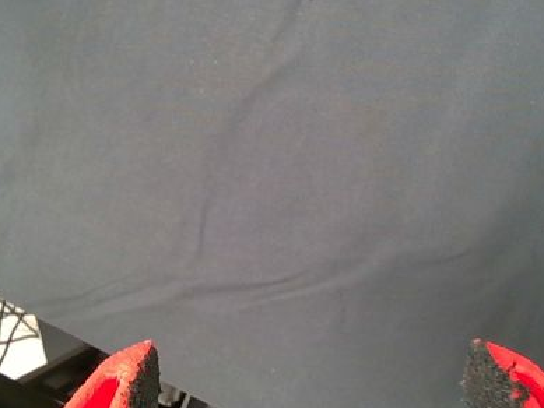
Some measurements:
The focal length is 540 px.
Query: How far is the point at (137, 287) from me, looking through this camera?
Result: About 0.284 meters from the camera.
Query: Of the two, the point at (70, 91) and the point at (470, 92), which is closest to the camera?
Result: The point at (470, 92) is closest.
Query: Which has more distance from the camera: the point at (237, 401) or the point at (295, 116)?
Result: It would be the point at (237, 401).
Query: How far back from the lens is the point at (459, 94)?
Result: That's 0.230 meters.
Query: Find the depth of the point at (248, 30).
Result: That's 0.243 meters.
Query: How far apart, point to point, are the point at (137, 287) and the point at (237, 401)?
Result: Around 0.082 meters.
